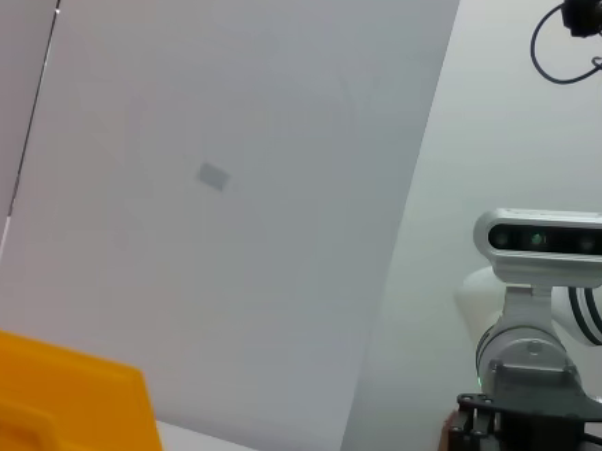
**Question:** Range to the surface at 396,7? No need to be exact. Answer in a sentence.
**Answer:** From where the picture was taken, the surface at 396,7 is about 0.84 m away.

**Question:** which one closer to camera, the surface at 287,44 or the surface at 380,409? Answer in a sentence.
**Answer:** The surface at 287,44 and the surface at 380,409 differ in depth, and the closer of them is the surface at 287,44.

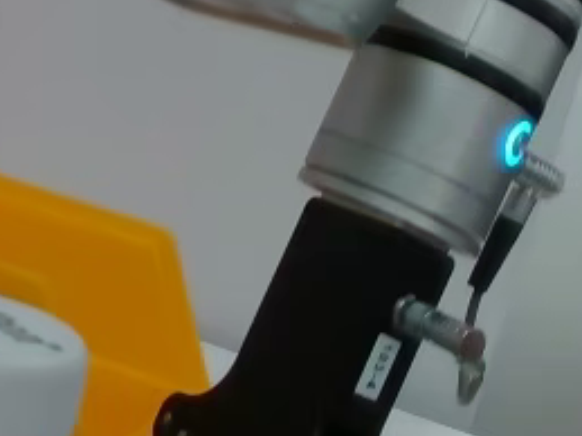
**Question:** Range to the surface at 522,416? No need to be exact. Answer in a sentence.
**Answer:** From where the picture was taken, the surface at 522,416 is about 2.71 m away.

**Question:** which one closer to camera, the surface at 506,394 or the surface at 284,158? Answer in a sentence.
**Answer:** The surface at 506,394 and the surface at 284,158 differ in depth, and the closer of them is the surface at 284,158.

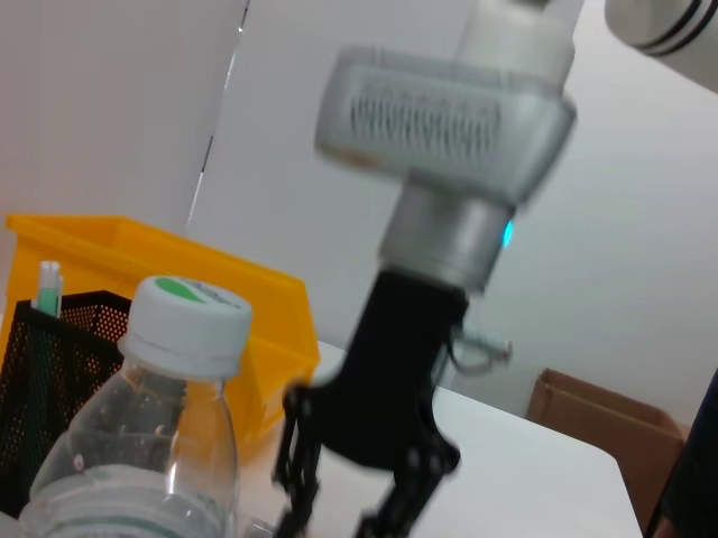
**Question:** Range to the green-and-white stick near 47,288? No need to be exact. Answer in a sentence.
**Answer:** From where the picture was taken, the green-and-white stick near 47,288 is about 0.35 m away.

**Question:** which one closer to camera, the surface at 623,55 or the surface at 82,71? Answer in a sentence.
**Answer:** The surface at 623,55 and the surface at 82,71 differ in depth, and the closer of them is the surface at 82,71.

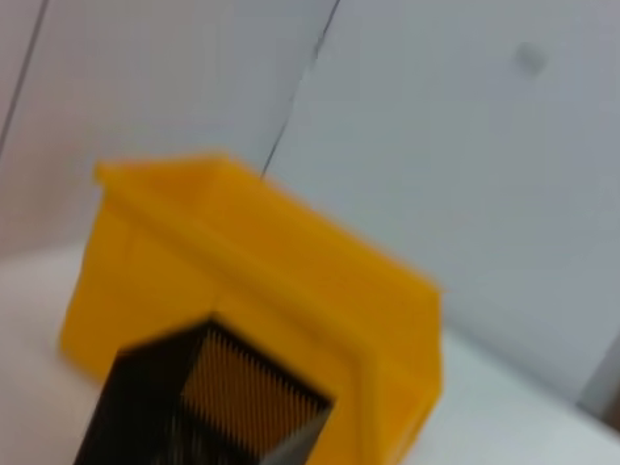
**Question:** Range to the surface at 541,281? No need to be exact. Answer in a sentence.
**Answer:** From where the picture was taken, the surface at 541,281 is about 0.80 m away.

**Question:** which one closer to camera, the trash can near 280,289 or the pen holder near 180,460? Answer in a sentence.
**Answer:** The trash can near 280,289 and the pen holder near 180,460 differ in depth, and the closer of them is the pen holder.

